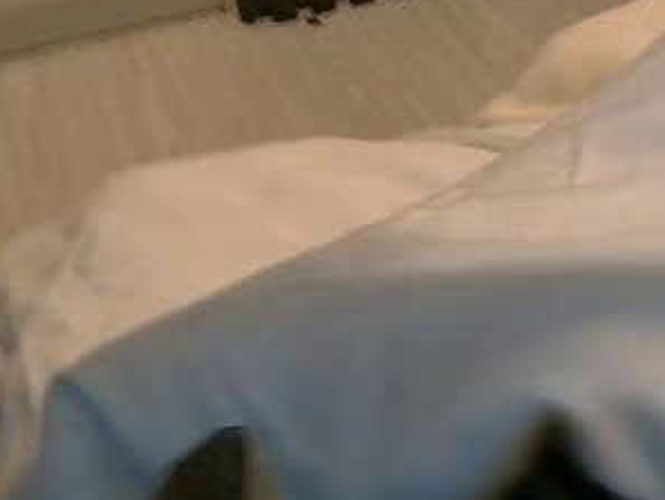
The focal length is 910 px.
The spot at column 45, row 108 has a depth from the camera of 114.4 cm.
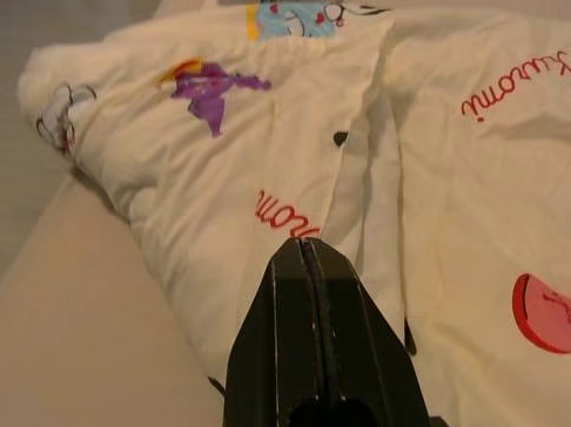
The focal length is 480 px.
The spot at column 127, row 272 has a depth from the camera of 48.4 cm.
